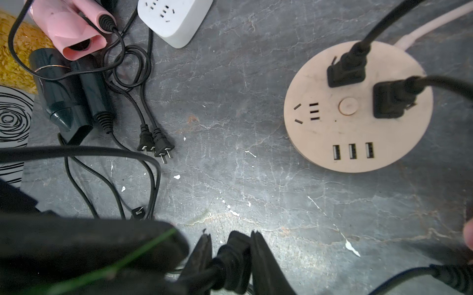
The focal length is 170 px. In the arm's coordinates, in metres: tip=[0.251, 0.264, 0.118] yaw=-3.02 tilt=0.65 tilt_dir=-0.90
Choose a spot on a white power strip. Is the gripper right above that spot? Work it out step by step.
White power strip: at (173, 17)
Spot straight below the gripper: (232, 240)
Gap right in the image: about -0.114 m
Gap up in the image: about 0.218 m
Image right, in the arm's axes = (cos(yaw), sin(yaw)) = (cos(-3.02), sin(-3.02)) = (-0.993, -0.121)
Image up, in the arm's axes = (-sin(yaw), cos(yaw)) = (0.121, -0.993)
Move = gap right * image right + gap up * image up = -0.114 * (-0.993, -0.121) + 0.218 * (0.121, -0.993) = (0.140, -0.203) m
New position = tip + move = (0.251, 0.264) + (0.140, -0.203) = (0.391, 0.061) m
Length of the move = sqrt(0.140^2 + (-0.203)^2) = 0.247 m
Lined up (within 0.02 m)? 0.247 >= 0.02, so no
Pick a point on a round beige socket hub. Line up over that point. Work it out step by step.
Round beige socket hub: at (345, 140)
Spot straight below the gripper: (232, 240)
Gap right in the image: about 0.075 m
Gap up in the image: about 0.060 m
Image right, in the arm's axes = (cos(yaw), sin(yaw)) = (cos(-3.02), sin(-3.02)) = (-0.993, -0.121)
Image up, in the arm's axes = (-sin(yaw), cos(yaw)) = (0.121, -0.993)
Move = gap right * image right + gap up * image up = 0.075 * (-0.993, -0.121) + 0.060 * (0.121, -0.993) = (-0.067, -0.069) m
New position = tip + move = (0.251, 0.264) + (-0.067, -0.069) = (0.184, 0.195) m
Length of the move = sqrt((-0.067)^2 + (-0.069)^2) = 0.096 m
Lined up already (within 0.02 m)? 0.096 >= 0.02, so no
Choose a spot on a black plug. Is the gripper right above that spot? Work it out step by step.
Black plug: at (146, 143)
Spot straight below the gripper: (232, 240)
Gap right in the image: about -0.169 m
Gap up in the image: about 0.064 m
Image right, in the arm's axes = (cos(yaw), sin(yaw)) = (cos(-3.02), sin(-3.02)) = (-0.993, -0.121)
Image up, in the arm's axes = (-sin(yaw), cos(yaw)) = (0.121, -0.993)
Move = gap right * image right + gap up * image up = -0.169 * (-0.993, -0.121) + 0.064 * (0.121, -0.993) = (0.176, -0.043) m
New position = tip + move = (0.251, 0.264) + (0.176, -0.043) = (0.427, 0.221) m
Length of the move = sqrt(0.176^2 + (-0.043)^2) = 0.181 m
Lined up (within 0.02 m)? 0.181 >= 0.02, so no
